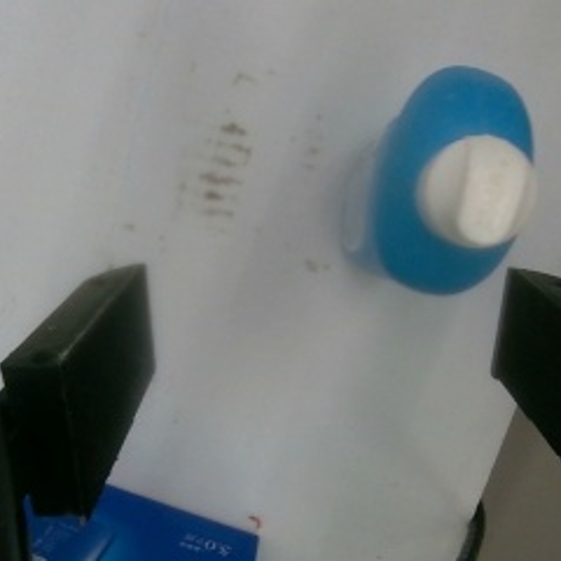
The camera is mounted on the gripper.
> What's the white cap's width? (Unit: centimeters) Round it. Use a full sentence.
The width of the white cap is 3 cm.
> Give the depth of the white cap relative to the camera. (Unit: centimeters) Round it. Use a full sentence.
The z-distance from the camera to the white cap is 14 cm.
